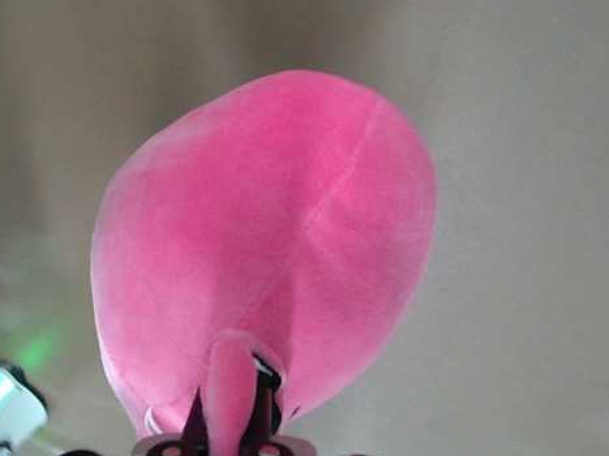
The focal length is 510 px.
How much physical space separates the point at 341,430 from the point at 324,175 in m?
0.605

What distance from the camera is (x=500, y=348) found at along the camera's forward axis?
0.555 meters

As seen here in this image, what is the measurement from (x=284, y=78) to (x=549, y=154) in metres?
0.308

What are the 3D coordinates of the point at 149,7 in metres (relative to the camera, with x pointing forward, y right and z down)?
(0.442, -0.137, -0.195)

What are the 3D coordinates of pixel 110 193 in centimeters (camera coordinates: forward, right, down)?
(18.1, -7.1, -1.3)

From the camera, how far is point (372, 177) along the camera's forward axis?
18.3cm

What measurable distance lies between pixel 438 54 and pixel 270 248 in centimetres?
31.0

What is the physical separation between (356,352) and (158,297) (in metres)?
0.070

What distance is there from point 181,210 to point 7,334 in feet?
2.571

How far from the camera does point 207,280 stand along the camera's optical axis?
0.154 meters

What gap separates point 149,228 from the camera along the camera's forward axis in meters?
0.163

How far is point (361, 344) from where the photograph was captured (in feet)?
0.578

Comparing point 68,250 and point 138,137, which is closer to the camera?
point 138,137

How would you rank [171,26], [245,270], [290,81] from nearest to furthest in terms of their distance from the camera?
[245,270]
[290,81]
[171,26]

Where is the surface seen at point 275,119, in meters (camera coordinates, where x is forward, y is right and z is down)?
(0.190, -0.011, -0.040)

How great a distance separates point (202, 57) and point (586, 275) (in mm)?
405

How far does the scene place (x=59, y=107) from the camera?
1.699 feet

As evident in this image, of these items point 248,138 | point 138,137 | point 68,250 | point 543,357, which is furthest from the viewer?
point 68,250

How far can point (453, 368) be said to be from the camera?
587mm

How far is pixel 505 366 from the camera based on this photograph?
1.862 feet

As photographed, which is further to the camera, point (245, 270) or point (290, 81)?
point (290, 81)

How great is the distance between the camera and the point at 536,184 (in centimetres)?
45.1

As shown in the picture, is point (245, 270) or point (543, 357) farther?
point (543, 357)
